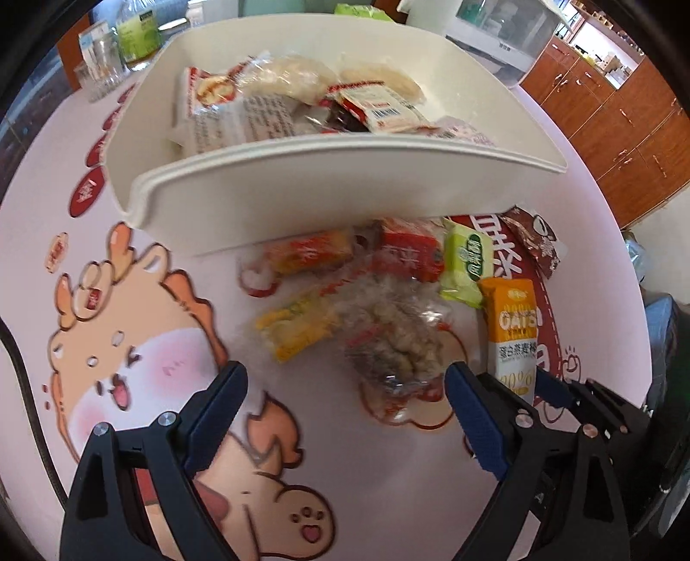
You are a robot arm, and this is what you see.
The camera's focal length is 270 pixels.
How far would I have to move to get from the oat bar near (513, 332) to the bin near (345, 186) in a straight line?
About 0.134 m.
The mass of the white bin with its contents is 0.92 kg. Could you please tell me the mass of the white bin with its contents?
The white bin with its contents has a mass of 0.92 kg.
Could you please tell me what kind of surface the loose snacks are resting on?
They are resting on a pale pink tabletop decorated with a cartoon animal and Chinese lettering.
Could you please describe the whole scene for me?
A black two-fingered gripper reaches over a pale pink table covering with cartoon artwork, where several small wrapped snacks lie in a loose group. Behind them is a white open bin holding more wrapped snacks. Bottles and wooden cabinets can be seen in the background.
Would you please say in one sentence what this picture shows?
It shows a gripper above a decorated table with colourful wrapped snacks lying in front of a white bin of similar snacks.
